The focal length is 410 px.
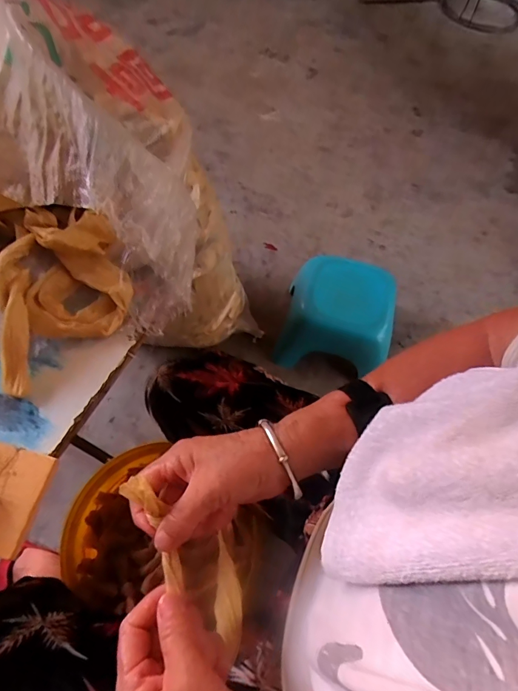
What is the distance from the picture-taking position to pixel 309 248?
42.93 inches

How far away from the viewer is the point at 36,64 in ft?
1.128

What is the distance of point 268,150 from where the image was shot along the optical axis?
1.212m

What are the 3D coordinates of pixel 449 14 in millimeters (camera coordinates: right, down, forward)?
(739, -1280, 1597)

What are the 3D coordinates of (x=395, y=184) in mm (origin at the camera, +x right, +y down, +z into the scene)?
(399, -470, 1202)

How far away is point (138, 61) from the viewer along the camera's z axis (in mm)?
458

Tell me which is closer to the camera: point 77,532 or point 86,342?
point 86,342

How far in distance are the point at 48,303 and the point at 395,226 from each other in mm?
978

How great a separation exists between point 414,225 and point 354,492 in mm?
1014

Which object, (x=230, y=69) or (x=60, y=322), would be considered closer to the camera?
(x=60, y=322)

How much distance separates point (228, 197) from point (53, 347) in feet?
2.794

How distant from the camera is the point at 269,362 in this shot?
0.939 m

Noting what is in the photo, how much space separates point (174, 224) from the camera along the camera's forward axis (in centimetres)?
38.5

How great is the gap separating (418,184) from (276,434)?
1.123 m

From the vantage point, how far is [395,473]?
248mm

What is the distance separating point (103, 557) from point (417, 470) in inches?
19.12

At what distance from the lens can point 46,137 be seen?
1.136ft

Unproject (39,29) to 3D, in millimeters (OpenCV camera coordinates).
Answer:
(-208, -300, 391)

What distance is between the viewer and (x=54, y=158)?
1.131ft

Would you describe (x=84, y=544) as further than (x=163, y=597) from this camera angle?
Yes

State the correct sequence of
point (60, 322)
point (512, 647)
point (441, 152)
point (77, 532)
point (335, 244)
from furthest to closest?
point (441, 152) > point (335, 244) > point (77, 532) > point (60, 322) > point (512, 647)

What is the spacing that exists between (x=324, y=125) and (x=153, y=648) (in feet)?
4.976

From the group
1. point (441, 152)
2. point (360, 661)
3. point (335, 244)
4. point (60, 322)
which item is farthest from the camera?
point (441, 152)
